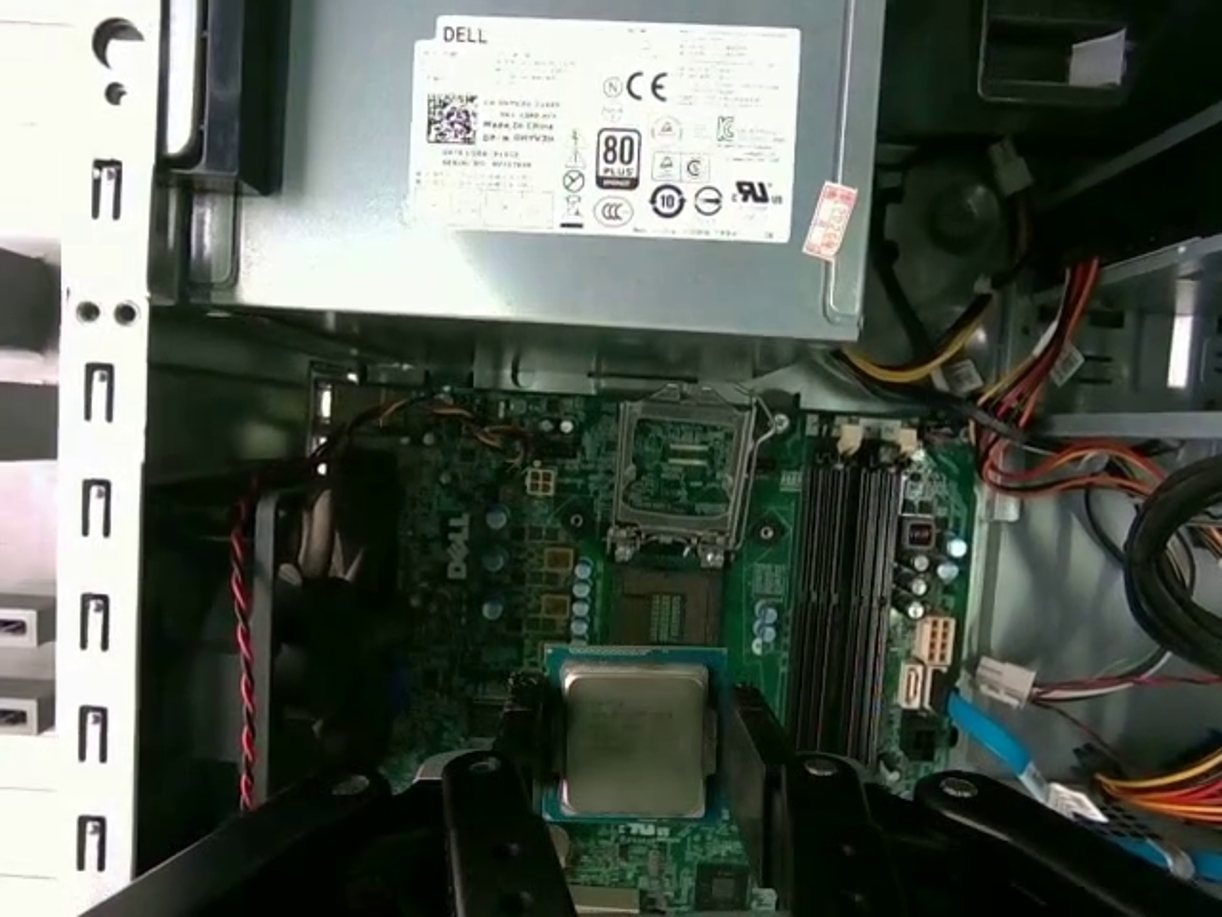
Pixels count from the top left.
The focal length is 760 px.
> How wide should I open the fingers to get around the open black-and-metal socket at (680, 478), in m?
0.048 metres
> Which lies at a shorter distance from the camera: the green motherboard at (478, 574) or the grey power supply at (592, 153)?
the grey power supply
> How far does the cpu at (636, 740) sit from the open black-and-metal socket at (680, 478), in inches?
6.0 inches
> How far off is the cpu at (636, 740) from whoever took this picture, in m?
0.156 metres
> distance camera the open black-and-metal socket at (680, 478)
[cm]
29.7 centimetres
